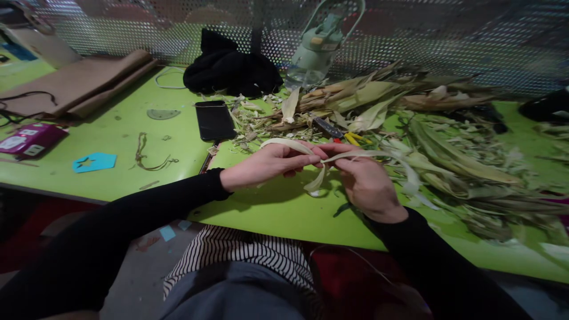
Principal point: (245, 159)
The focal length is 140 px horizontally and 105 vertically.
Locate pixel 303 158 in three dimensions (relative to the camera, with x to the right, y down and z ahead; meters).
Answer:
(0.076, -0.001, 0.185)

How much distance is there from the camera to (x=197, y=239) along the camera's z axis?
0.46 m

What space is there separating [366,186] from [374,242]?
0.16m

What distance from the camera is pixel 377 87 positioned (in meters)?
0.33

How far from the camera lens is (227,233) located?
0.46 metres

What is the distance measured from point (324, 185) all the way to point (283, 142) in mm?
151

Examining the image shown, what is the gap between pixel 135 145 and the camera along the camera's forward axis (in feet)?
1.00

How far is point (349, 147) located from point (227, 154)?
0.21 metres

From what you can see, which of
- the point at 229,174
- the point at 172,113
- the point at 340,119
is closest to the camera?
the point at 229,174

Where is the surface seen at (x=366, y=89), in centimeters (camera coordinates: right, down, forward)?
(27.7, -21.1, 32.4)

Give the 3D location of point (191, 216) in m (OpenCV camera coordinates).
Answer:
(-0.089, 0.124, 0.232)

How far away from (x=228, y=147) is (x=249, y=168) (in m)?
0.15

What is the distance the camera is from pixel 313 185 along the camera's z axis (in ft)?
0.68

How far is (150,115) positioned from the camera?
36.4 cm

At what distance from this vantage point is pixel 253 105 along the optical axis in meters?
0.37

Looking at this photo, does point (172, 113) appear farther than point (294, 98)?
Yes

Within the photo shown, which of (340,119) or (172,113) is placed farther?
(172,113)

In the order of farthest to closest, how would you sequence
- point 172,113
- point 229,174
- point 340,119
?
1. point 172,113
2. point 340,119
3. point 229,174

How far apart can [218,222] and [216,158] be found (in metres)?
0.15

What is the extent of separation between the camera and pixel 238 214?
0.757 ft

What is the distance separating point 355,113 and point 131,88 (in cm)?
62.9

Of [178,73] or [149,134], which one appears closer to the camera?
[149,134]

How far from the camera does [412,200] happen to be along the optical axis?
25.5 centimetres
